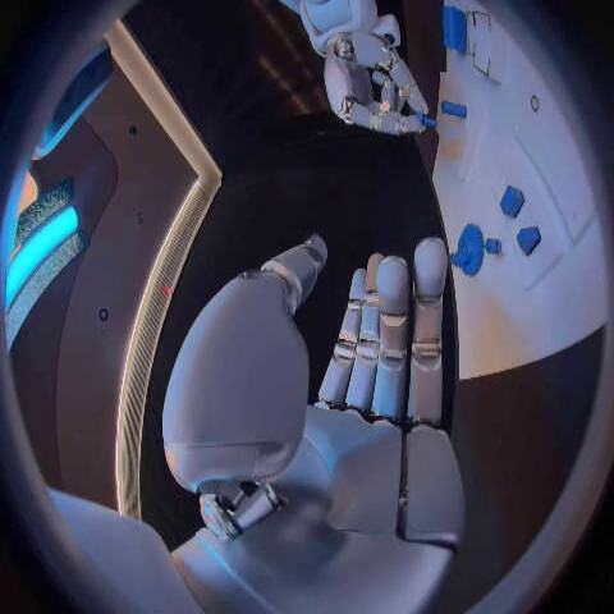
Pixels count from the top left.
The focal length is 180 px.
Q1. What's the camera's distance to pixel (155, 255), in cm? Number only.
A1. 99.8

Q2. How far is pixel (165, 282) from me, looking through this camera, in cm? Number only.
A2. 107.5

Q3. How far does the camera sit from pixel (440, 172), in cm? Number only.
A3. 26.1

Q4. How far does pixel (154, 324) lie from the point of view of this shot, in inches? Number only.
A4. 39.8

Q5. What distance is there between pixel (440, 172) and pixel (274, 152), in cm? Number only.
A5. 124.5

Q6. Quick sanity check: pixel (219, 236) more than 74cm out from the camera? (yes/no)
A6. yes

